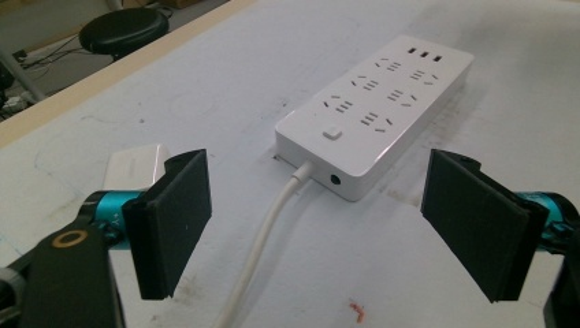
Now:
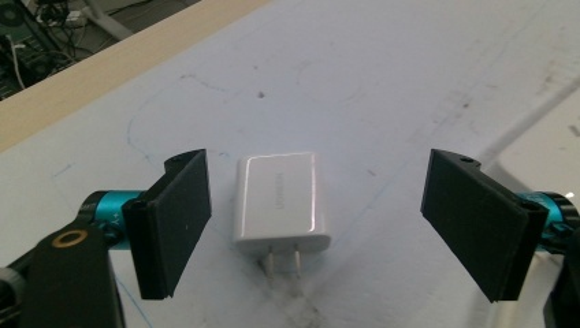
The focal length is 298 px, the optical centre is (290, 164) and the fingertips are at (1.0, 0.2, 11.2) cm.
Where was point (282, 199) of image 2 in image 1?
[132, 176]
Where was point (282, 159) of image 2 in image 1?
[136, 150]
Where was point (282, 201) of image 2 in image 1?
[132, 175]
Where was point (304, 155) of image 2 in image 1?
[153, 145]
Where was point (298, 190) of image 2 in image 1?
[144, 167]
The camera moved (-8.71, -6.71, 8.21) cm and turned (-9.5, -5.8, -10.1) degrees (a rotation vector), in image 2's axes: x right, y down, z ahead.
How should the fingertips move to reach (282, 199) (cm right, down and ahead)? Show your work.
Same point in image 1: (132, 176)
Lens distortion: small
With the camera's turn undone = (132, 176) rotated by (9.5, 5.8, 10.1) degrees = (171, 103)
Disparity in x = 171 − 282 = -111 px
Pixels from centre = 171 − 290 = -119 px
Depth = (focal length × move right − pixels from centre × move ahead) ÷ disparity = (298 × (-8.71) − (-119) × 8.21) ÷ (-111) = (-2595.58 − (-976.99)) ÷ (-111) = -1618.59 ÷ (-111) = 14.6 cm
Right of the camera = (x − centre x) × depth ÷ focal length = (282 − 290) × 14.6 ÷ 298 = -0.4 cm
Down from the camera = (y − centre y) × depth ÷ focal length = (199 − 164) × 14.6 ÷ 298 = 1.7 cm
Offset = (right, down, depth) − fingertips = (-0.4, 1.7, 14.6) − (1.0, 0.2, 11.2) = (-1.4, 1.5, 3.4) cm
Is that point where the fingertips would close? no
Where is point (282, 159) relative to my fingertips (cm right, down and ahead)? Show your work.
Same point in image 1: (136, 150)
Lens distortion: small
With the camera's turn undone = (136, 150) rotated by (9.5, 5.8, 10.1) degrees = (178, 78)
Disparity in x = 178 − 282 = -104 px
Pixels from centre = 178 − 290 = -112 px
Depth = (focal length × move right − pixels from centre × move ahead) ÷ disparity = (298 × (-8.71) − (-112) × 8.21) ÷ (-104) = (-2595.58 − (-919.52)) ÷ (-104) = -1676.06 ÷ (-104) = 16.1 cm
Right of the camera = (x − centre x) × depth ÷ focal length = (282 − 290) × 16.1 ÷ 298 = -0.4 cm
Down from the camera = (y − centre y) × depth ÷ focal length = (159 − 164) × 16.1 ÷ 298 = -0.3 cm
Offset = (right, down, depth) − fingertips = (-0.4, -0.3, 16.1) − (1.0, 0.2, 11.2) = (-1.4, -0.5, 4.9) cm
Is that point where the fingertips would close? no
